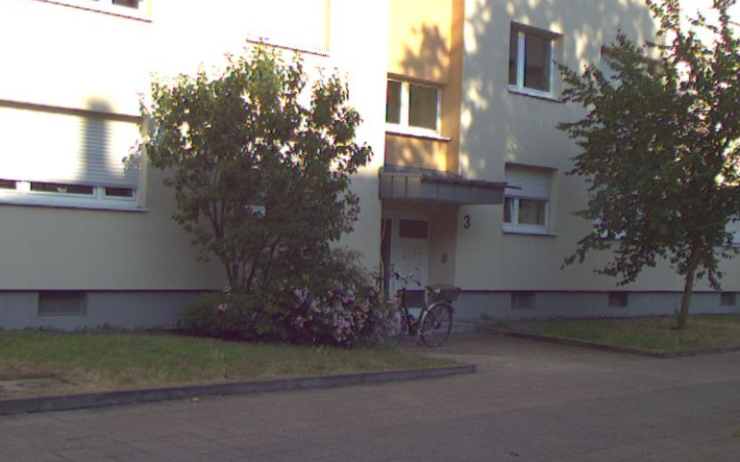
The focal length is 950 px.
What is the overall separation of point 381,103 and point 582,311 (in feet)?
24.0

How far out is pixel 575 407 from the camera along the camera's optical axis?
953 cm

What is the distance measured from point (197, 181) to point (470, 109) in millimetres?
6475

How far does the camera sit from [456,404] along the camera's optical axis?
9385mm

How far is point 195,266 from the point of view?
14639 mm

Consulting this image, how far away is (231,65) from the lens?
12698mm

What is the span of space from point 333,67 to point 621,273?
9.25m

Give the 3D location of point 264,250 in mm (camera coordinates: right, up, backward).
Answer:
(-1464, -252, -13126)

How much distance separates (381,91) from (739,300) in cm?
1369

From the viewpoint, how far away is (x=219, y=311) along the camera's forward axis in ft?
43.1

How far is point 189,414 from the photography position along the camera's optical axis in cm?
804

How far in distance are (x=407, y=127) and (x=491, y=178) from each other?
6.93 ft

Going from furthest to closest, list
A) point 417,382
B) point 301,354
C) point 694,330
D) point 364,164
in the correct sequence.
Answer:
point 694,330
point 364,164
point 301,354
point 417,382

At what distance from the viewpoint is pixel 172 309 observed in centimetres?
1444

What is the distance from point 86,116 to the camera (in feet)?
44.5

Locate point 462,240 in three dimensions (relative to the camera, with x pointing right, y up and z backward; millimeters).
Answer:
(1754, -188, -18771)

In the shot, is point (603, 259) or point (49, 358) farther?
point (603, 259)

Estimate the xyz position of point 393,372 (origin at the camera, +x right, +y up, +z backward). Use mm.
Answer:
(257, -1564, -11045)

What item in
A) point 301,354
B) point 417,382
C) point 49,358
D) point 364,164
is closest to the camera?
point 49,358

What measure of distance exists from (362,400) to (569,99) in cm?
1307

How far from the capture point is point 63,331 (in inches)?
499

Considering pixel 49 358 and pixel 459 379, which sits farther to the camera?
pixel 459 379

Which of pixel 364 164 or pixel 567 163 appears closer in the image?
pixel 364 164
